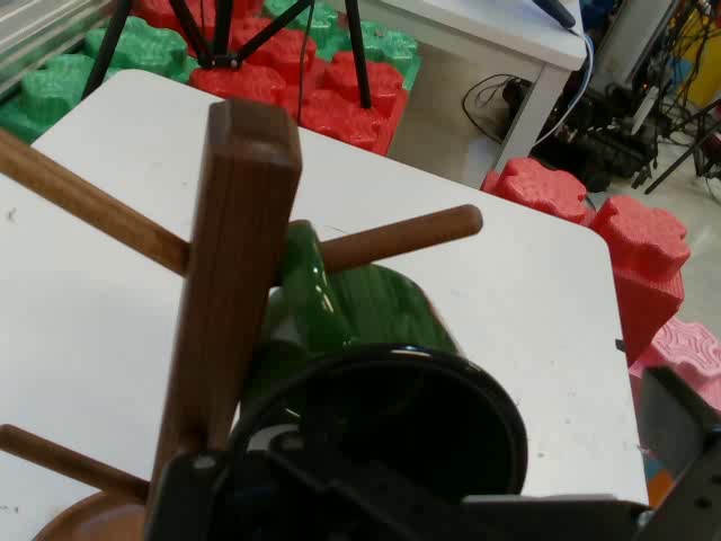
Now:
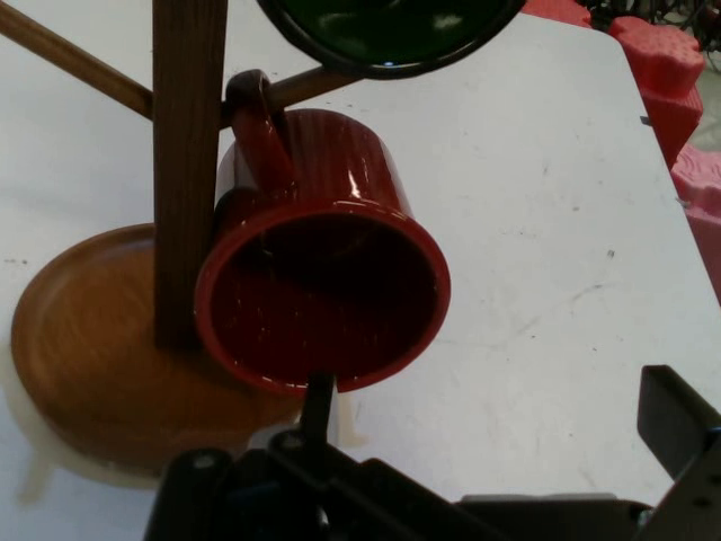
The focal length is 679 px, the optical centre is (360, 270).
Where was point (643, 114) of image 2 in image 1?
[619, 336]
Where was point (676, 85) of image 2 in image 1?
[660, 272]
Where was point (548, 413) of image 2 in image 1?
out of view
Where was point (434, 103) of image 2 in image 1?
hidden
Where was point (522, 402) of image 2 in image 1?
out of view
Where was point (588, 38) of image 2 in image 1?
[577, 238]
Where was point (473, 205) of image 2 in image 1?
hidden
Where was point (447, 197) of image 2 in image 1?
hidden
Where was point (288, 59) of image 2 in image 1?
hidden
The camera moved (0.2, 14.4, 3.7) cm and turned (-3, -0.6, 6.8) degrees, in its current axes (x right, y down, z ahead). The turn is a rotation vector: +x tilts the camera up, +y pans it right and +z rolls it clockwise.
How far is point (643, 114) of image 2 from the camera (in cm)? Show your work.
Same point in image 1: (619, 336)
Lens distortion: small
With the camera's turn undone = (619, 336) rotated by (3, 0.6, -6.8) degrees = (630, 269)
Disparity in y = 269 − 114 = 155 px
Pixels from centre = 269 − 270 = -1 px
Depth = (focal length × move down − pixels from centre × move ahead) / disparity = (679 × 14.4 − (-1) × 3.7) / 155 = (9777.6 − (-3.7)) / 155 = 9781.3 / 155 = 63.1 cm
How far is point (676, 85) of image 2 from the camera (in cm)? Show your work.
Same point in image 1: (660, 272)
Lens distortion: small
With the camera's turn undone = (660, 272) rotated by (3, 0.6, -6.8) degrees = (665, 200)
Disparity in y = 200 − 85 = 115 px
Pixels from centre = 200 − 270 = -70 px
Depth = (focal length × move down − pixels from centre × move ahead) / disparity = (679 × 14.4 − (-70) × 3.7) / 115 = (9777.6 − (-259)) / 115 = 10036.6 / 115 = 87.3 cm
